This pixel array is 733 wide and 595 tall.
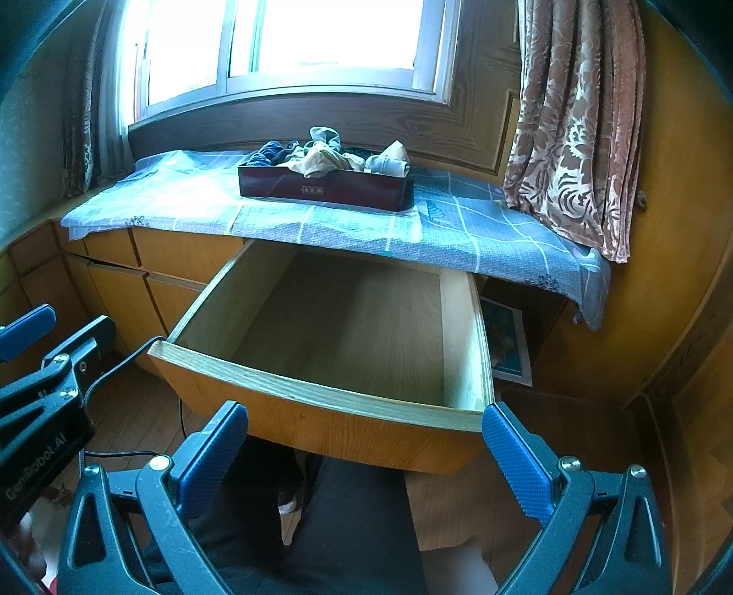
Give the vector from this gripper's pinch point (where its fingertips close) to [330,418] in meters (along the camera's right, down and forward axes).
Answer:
(-0.028, 0.041, 0.081)

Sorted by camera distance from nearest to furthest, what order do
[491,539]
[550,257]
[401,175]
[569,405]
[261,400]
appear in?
[261,400], [550,257], [401,175], [491,539], [569,405]

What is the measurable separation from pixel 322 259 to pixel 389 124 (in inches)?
16.22

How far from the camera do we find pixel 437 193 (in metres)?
0.497

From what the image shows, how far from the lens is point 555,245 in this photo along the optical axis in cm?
35.3

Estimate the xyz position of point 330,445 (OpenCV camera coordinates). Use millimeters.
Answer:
(-32, 120, 249)

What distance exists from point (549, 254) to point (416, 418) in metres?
0.301

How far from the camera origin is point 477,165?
61.8 centimetres

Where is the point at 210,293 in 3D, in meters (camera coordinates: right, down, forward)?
(-0.174, -0.030, 0.285)

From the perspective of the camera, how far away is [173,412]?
0.815 metres

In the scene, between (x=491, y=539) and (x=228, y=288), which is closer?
(x=228, y=288)

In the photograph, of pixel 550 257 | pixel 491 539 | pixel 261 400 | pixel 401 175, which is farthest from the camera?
pixel 491 539

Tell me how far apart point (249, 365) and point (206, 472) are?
12.26 inches

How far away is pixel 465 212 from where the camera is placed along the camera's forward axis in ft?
1.415

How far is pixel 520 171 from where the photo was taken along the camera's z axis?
1.598ft

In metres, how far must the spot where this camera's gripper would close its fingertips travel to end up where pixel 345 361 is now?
0.261

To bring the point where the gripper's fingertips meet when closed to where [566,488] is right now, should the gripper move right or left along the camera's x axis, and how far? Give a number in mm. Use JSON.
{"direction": "right", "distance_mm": 55}

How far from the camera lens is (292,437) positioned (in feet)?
0.844

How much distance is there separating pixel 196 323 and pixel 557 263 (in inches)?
17.93

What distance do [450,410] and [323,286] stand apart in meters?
0.354

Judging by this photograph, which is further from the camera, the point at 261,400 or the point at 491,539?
the point at 491,539

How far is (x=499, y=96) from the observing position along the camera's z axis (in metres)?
0.475

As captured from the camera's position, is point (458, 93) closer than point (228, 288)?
No

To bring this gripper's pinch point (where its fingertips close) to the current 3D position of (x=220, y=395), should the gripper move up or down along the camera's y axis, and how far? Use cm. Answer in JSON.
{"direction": "down", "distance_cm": 3.2}

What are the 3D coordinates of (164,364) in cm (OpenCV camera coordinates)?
(-18.9, 4.3, 21.5)

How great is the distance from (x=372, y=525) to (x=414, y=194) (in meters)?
0.506

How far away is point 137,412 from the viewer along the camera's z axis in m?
0.772
